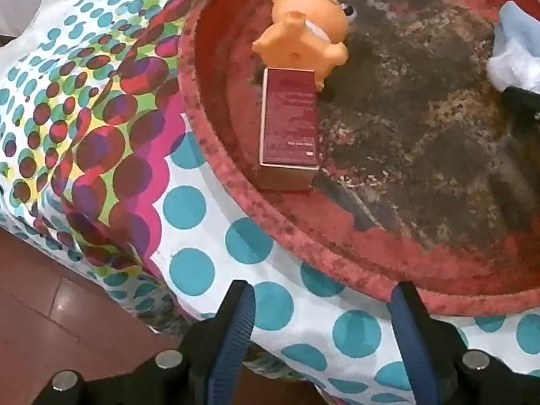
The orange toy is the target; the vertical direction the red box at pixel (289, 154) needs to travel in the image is up.
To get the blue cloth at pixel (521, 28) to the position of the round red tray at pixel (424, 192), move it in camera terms 3.8 in to the left, 5.0 in down and 1.2 in back.
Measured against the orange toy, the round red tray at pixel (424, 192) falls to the right in the image.
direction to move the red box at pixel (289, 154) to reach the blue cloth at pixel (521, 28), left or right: right
